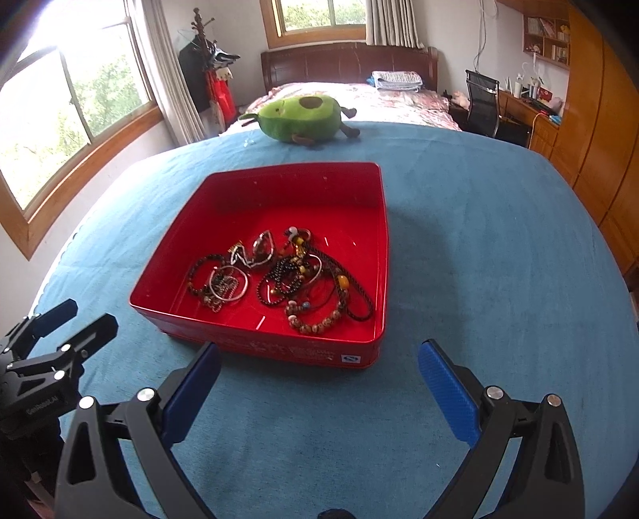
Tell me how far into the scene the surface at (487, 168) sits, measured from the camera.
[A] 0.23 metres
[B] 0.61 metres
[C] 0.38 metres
[C] 0.38 metres
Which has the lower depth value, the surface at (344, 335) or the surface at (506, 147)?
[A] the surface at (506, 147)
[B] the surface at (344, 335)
[B] the surface at (344, 335)
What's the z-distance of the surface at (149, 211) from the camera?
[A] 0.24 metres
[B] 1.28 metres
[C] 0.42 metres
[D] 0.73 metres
[C] 0.42 metres
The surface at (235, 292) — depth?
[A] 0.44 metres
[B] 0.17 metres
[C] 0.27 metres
[C] 0.27 metres
